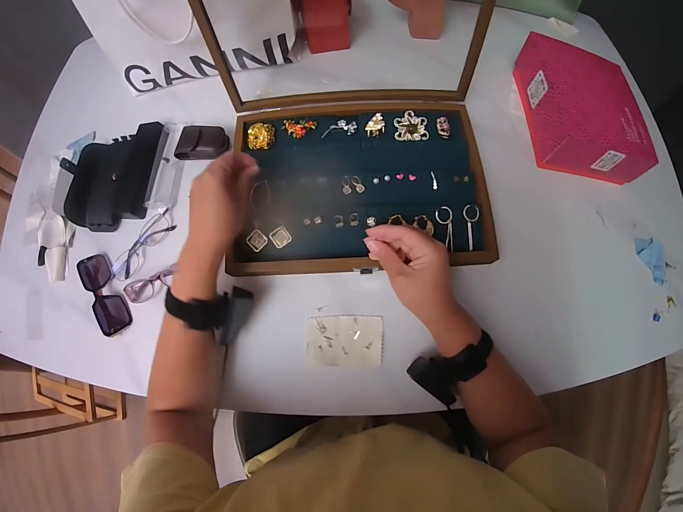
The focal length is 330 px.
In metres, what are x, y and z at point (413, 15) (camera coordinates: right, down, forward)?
(0.140, -0.443, 0.482)

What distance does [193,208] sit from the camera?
333 mm

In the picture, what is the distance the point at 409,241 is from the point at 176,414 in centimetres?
31.2

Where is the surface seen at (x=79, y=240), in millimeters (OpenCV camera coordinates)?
(-473, -27, 459)

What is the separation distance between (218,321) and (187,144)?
269 mm

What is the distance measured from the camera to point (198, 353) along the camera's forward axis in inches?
13.01

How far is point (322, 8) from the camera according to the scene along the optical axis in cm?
45.5

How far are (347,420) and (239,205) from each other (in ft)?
1.123

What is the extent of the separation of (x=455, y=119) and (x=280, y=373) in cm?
44.2

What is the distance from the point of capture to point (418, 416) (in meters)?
0.459

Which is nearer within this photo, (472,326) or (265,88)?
(472,326)

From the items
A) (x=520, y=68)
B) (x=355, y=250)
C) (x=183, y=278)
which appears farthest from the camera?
(x=520, y=68)

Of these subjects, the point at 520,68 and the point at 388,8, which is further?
the point at 388,8

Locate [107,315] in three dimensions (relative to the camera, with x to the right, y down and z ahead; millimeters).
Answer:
(-368, 96, 421)

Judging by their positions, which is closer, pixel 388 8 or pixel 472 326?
pixel 472 326

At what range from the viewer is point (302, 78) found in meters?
0.493

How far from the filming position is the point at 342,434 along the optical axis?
0.420 meters

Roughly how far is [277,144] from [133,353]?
14.95 inches

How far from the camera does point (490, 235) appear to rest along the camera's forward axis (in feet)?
1.318

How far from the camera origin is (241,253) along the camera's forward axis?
42.0 cm

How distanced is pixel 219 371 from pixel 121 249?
0.866 ft

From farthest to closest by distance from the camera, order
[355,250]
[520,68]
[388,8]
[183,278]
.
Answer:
[388,8], [520,68], [355,250], [183,278]

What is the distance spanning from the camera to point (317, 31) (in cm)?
48.2
